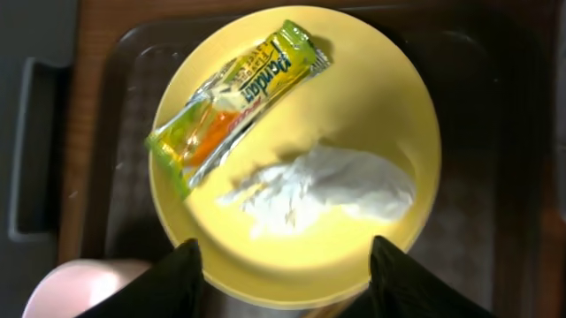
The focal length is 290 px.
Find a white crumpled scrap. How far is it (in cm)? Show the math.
Position in the image: (327, 191)
Endpoints: (226, 199), (410, 175)
Apparent size = √((410 − 226)² + (199 − 175)²) = 186 px
Actual size ≈ 11.9 cm
Depth = focal length × actual size ÷ apparent size = 290 × 11.9 ÷ 186 = 18.6 cm
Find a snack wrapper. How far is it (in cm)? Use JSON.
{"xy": [235, 97], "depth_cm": 19.6}
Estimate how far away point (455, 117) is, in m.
0.168
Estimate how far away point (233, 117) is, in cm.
19.8
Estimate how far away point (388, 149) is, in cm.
17.0
